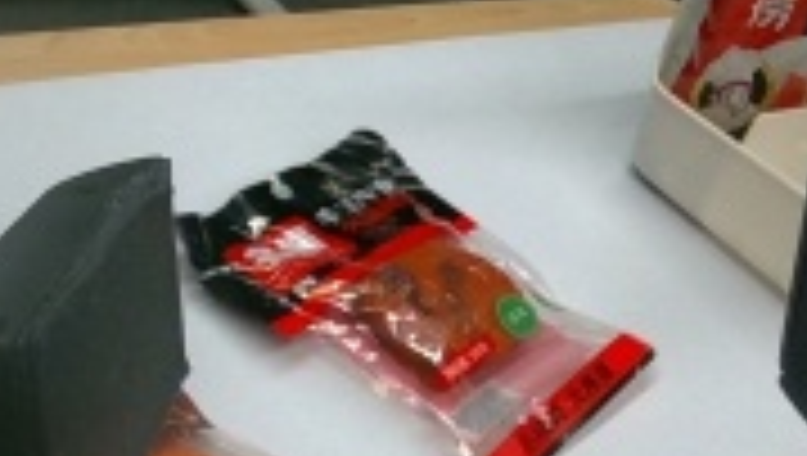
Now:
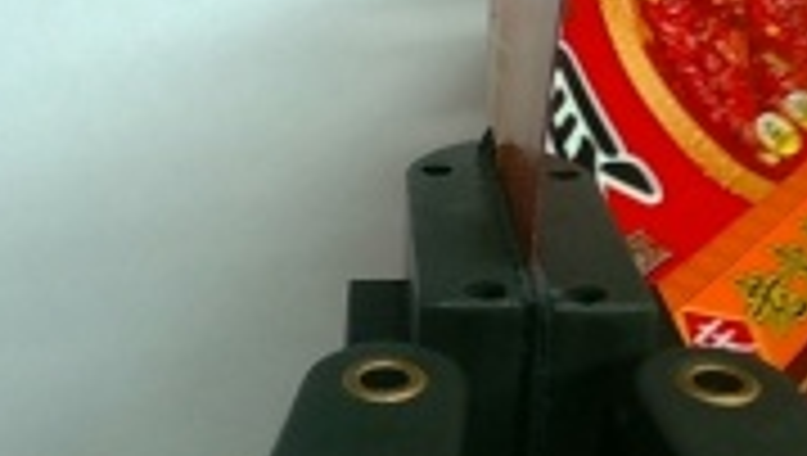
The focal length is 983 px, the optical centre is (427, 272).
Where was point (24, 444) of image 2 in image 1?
out of view
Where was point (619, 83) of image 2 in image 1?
out of view
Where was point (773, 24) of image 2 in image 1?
hidden
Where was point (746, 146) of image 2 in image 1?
out of view
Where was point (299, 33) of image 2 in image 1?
out of view
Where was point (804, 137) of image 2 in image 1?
out of view
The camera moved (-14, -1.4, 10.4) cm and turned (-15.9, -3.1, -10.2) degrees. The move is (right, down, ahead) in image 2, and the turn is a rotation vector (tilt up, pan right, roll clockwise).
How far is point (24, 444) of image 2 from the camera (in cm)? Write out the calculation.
Match in image 1: out of view, so can't triangulate
Depth by eye: about 11.2 cm
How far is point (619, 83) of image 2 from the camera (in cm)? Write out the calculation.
Match in image 1: out of view, so can't triangulate
Depth by eye: about 15.0 cm
